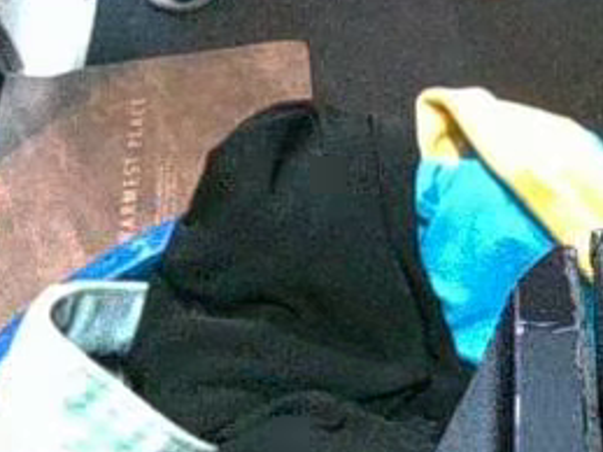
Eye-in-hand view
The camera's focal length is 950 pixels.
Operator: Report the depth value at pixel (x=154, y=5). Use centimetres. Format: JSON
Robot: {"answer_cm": 125.5}
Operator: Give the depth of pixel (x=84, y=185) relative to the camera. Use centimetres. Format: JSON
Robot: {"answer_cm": 108.2}
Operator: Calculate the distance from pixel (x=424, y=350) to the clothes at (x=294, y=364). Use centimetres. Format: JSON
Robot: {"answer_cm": 4.6}
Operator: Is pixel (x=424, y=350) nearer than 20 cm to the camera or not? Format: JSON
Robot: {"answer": false}
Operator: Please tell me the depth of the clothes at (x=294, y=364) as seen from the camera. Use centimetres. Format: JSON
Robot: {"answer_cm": 33.2}
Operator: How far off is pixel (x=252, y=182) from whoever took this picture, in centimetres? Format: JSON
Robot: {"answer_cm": 34.0}
